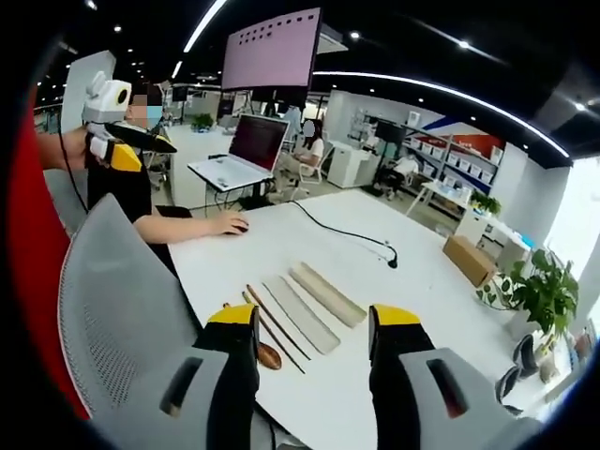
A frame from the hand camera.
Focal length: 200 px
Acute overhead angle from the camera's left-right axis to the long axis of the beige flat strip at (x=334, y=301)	47°
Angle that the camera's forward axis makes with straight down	60°
